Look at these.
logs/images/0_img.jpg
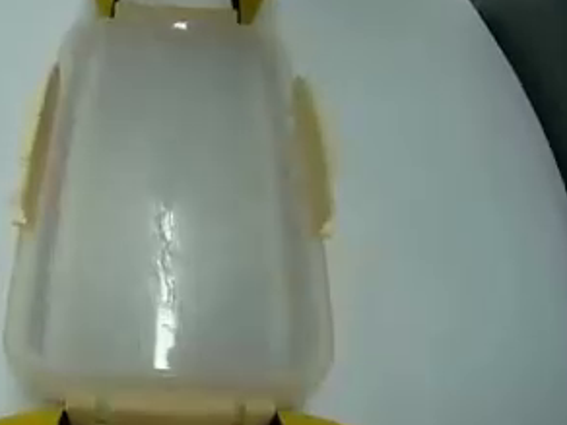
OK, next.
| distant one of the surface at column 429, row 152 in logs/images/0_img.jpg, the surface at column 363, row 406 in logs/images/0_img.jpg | surface at column 429, row 152 in logs/images/0_img.jpg |
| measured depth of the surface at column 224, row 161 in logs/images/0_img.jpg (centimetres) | 16 |
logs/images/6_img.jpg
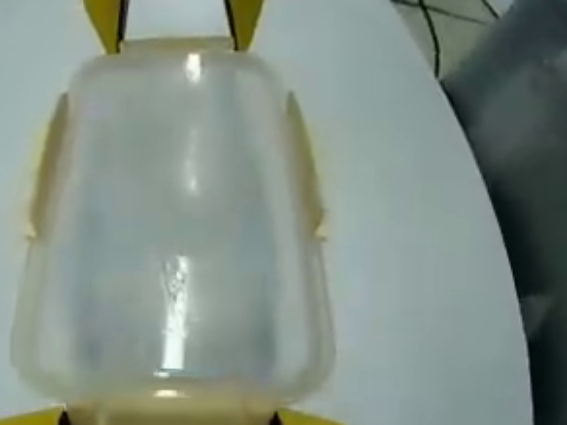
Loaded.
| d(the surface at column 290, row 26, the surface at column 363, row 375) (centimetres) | 33 |
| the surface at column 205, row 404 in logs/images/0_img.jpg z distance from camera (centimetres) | 10 |
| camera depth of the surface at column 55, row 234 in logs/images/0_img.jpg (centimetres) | 12 |
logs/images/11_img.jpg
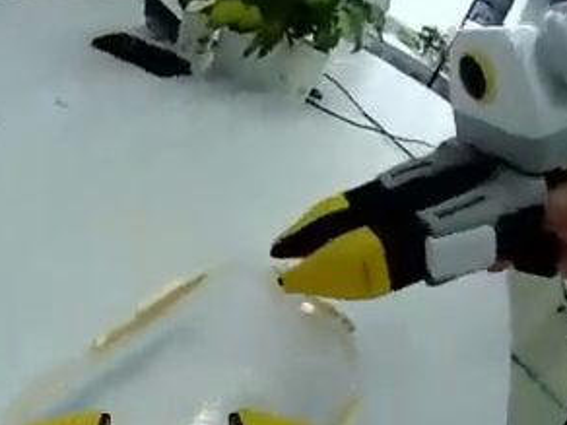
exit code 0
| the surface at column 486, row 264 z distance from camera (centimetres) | 17 |
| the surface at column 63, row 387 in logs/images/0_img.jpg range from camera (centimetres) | 10 |
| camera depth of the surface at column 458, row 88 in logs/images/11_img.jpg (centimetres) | 20 |
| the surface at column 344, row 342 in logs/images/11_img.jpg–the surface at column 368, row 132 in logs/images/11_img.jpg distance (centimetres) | 52 |
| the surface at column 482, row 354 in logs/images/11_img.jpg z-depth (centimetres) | 39 |
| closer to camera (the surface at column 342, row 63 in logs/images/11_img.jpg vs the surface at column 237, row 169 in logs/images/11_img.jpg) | surface at column 237, row 169 in logs/images/11_img.jpg |
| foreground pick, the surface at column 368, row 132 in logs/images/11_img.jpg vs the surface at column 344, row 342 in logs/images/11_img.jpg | surface at column 344, row 342 in logs/images/11_img.jpg |
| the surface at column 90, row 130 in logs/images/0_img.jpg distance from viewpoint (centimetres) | 15 |
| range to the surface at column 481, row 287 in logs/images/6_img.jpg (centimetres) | 28 |
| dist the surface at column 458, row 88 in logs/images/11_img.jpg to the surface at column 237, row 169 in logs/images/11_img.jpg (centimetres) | 29 |
